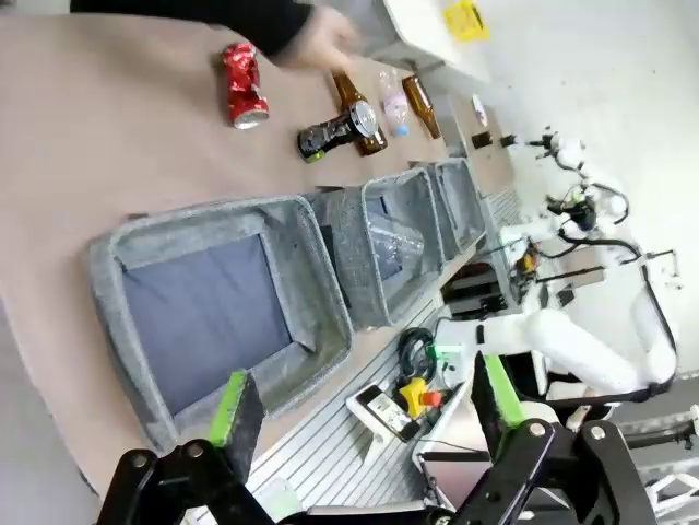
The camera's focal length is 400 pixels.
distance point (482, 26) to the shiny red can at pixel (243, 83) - 2145 mm
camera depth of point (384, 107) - 907 mm
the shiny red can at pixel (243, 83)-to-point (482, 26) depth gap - 1501 mm
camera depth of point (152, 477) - 83 mm
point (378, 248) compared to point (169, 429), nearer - point (169, 429)
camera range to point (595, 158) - 2871 mm
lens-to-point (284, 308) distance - 530 mm
